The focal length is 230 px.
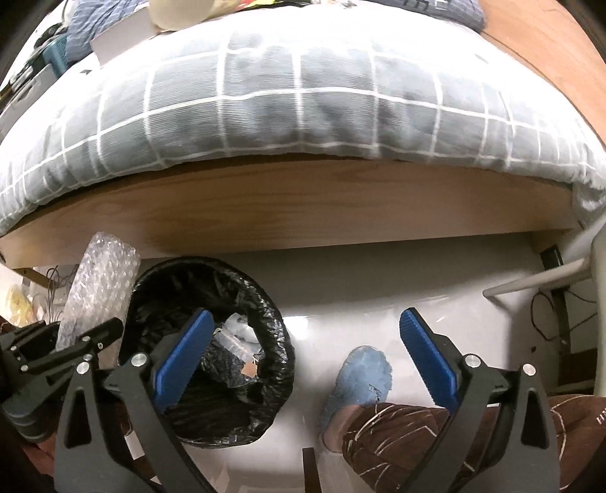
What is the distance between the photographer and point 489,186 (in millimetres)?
216

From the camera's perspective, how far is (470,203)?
0.249 m

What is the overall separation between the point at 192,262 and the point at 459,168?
0.355 metres

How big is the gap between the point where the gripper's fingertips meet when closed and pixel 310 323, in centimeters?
41.6

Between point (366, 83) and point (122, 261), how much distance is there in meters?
0.244

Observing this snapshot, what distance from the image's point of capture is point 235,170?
176mm

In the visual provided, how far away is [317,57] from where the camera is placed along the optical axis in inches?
4.15

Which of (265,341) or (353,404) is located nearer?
(265,341)

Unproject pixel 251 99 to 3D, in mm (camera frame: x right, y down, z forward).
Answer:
(-33, -84, 111)

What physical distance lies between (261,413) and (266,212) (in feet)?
0.789

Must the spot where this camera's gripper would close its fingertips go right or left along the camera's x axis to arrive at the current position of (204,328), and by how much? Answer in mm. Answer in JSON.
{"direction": "left", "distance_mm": 51}

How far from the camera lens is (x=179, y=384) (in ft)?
0.225

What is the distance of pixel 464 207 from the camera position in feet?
0.851

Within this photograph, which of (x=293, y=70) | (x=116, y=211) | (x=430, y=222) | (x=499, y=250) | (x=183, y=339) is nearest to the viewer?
(x=183, y=339)

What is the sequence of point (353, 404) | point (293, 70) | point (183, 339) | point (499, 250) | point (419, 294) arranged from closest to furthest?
point (183, 339), point (293, 70), point (353, 404), point (419, 294), point (499, 250)

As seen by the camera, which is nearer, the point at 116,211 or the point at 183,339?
the point at 183,339

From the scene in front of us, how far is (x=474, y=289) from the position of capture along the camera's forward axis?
0.565 metres

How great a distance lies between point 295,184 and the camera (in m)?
0.202

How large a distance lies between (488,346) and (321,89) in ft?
2.484

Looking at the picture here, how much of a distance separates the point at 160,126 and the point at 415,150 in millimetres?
169

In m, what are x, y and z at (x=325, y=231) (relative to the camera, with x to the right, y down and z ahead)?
(0.021, -0.020, 0.291)

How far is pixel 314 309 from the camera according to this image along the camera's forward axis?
0.535 m

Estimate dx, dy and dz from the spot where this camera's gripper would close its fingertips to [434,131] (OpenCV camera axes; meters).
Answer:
(0.085, -0.117, 0.000)

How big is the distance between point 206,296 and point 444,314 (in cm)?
58.0

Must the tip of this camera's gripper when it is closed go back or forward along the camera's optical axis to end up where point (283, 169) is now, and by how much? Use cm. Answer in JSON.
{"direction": "forward", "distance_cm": 5.4}

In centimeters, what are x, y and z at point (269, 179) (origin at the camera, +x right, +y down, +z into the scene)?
(-3.4, -5.8, 19.3)

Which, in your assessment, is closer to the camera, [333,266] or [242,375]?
[242,375]
